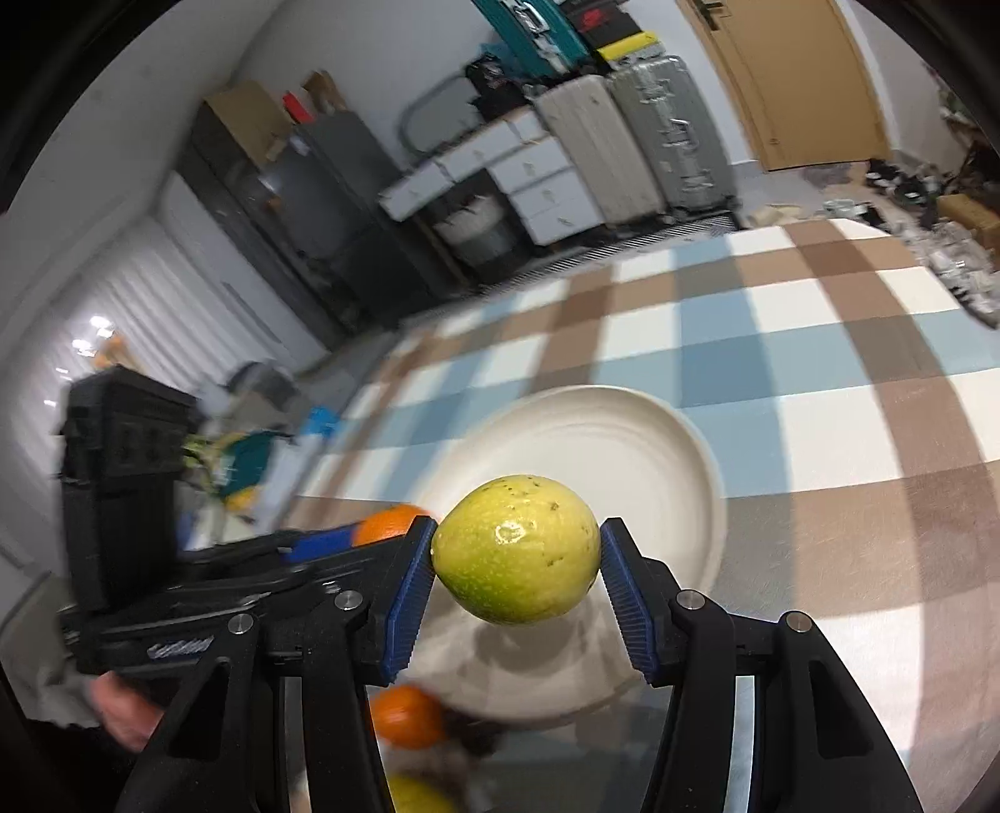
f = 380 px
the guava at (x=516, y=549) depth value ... 10.1 cm.
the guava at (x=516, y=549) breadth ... 4.8 cm.
